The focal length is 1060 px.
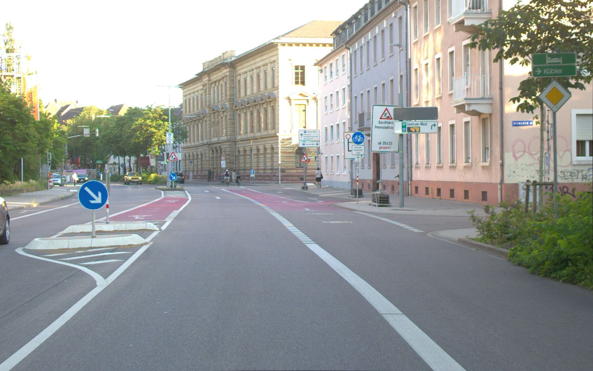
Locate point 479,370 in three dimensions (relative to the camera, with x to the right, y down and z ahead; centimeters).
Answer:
(144, 145, 823)

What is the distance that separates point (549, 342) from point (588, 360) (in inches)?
36.8

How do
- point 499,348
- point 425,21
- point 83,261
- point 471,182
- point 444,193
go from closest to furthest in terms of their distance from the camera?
1. point 499,348
2. point 83,261
3. point 471,182
4. point 444,193
5. point 425,21

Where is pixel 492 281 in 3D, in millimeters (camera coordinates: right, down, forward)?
(2823, 1415, 15058)

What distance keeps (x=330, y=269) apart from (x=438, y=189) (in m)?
38.8

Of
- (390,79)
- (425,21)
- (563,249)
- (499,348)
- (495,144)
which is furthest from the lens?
(390,79)

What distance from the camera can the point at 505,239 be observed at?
21993mm

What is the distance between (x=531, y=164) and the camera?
40792mm

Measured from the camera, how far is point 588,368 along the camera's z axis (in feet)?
27.9

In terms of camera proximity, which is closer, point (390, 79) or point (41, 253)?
point (41, 253)

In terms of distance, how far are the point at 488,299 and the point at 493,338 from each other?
3.08 metres

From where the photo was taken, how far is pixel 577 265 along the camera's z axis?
49.7 ft

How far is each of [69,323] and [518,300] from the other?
557 centimetres

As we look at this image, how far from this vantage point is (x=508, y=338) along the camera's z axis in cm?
994

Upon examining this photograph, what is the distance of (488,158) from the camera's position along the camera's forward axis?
44852 mm

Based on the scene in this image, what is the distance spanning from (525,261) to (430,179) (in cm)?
3973

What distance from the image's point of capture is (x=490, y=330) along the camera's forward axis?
1043 cm

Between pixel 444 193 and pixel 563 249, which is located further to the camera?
pixel 444 193

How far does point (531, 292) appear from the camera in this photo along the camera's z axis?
45.1 ft

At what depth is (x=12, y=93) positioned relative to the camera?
210ft

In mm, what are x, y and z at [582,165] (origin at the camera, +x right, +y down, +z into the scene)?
(11169, -623, 41000)

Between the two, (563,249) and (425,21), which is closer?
(563,249)

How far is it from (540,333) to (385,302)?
2533 millimetres
